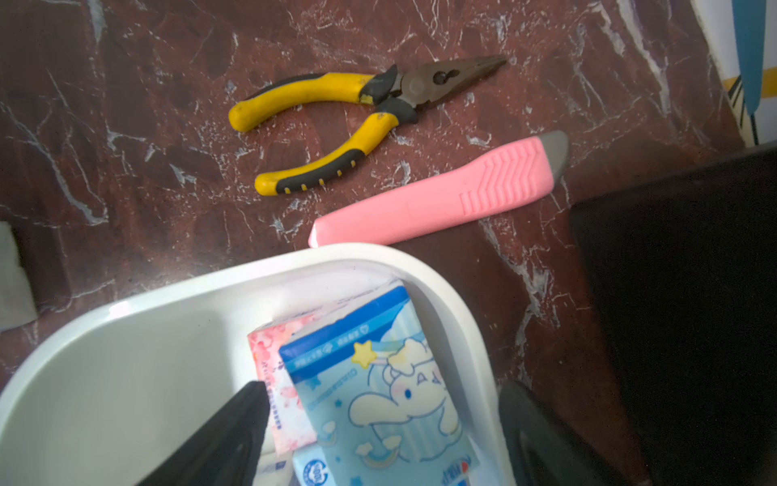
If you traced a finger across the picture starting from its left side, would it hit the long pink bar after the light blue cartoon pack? yes
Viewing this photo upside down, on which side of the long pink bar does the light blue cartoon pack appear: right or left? right
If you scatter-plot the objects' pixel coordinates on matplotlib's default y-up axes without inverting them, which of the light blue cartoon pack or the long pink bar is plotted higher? the light blue cartoon pack
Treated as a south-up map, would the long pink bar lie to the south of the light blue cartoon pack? yes
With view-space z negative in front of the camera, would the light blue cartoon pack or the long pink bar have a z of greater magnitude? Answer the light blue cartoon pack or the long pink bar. the long pink bar
